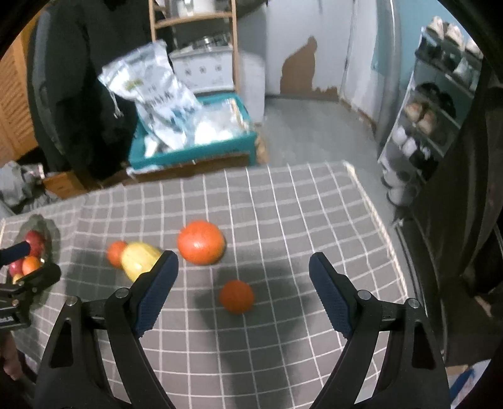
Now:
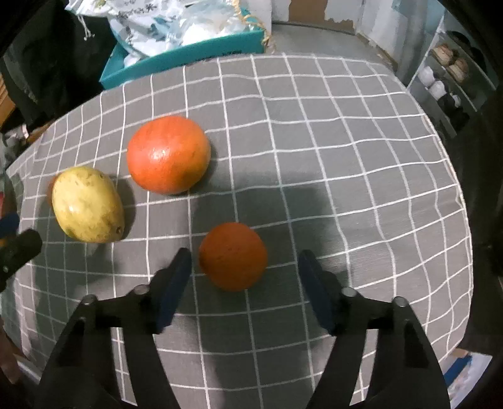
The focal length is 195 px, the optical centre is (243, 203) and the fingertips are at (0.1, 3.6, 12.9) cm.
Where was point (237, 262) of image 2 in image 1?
[240, 298]
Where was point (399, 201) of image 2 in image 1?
[335, 264]
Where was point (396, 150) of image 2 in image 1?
[337, 232]
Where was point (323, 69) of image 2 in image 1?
[295, 178]
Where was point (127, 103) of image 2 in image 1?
[164, 198]
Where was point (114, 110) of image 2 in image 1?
[154, 201]
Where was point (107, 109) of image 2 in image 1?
[148, 198]
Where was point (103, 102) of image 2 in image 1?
[145, 191]
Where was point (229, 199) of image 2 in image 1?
[234, 268]
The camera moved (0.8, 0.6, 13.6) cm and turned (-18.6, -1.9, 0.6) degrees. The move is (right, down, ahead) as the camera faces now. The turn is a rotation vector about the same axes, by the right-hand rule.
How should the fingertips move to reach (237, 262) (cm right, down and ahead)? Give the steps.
In image 1: (240, 298)
Lens distortion: too large to triangulate
Depth by eye: about 10.8 cm
Right of the camera = (x - centre x) * depth / focal length = (237 - 243) * 10.8 / 195 = -0.3 cm
Down from the camera = (y - centre y) * depth / focal length = (262 - 203) * 10.8 / 195 = 3.3 cm
Offset = (right, down, depth) - fingertips = (-0.3, 3.3, 10.8) - (0.1, 3.6, 12.9) = (-0.4, -0.3, -2.1) cm
Between the fingers? yes
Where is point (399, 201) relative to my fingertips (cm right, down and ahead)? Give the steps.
In image 1: (335, 264)
Lens distortion: too large to triangulate
Depth by eye: about 13.4 cm
Right of the camera: about 14.1 cm
Down from the camera: about -0.2 cm
Offset = (right, down, depth) - fingertips = (14.1, -0.2, 13.4) - (0.1, 3.6, 12.9) = (14.0, -3.8, 0.5) cm
Between the fingers? no
